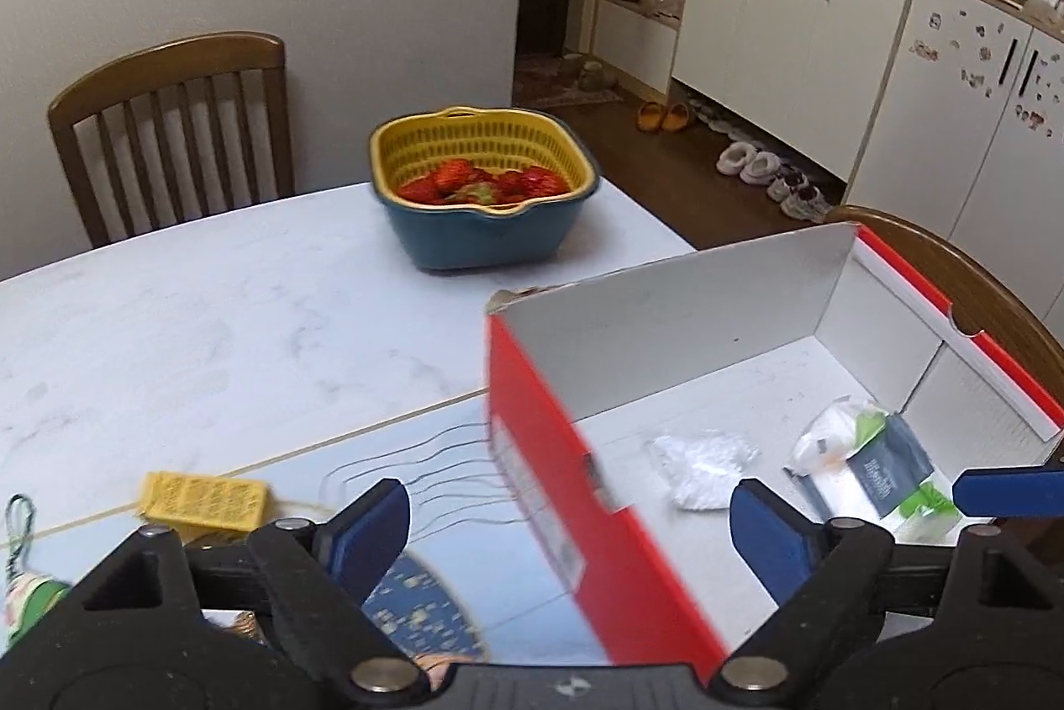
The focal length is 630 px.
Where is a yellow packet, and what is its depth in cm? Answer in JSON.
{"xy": [204, 499], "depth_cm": 28.5}
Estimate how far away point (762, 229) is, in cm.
207.3
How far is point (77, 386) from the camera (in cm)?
35.8
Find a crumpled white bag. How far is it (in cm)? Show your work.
Position in the image: (700, 464)
Edges: (657, 475), (748, 470)
Span in pixels = sqrt((748 - 657)**2 + (475 - 470)**2) = 91 px
Physical span ~ 5.5 cm
Depth = focal length * physical span / span in pixels = 630 * 5.5 / 91 = 38.1 cm
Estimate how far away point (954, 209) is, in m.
1.659
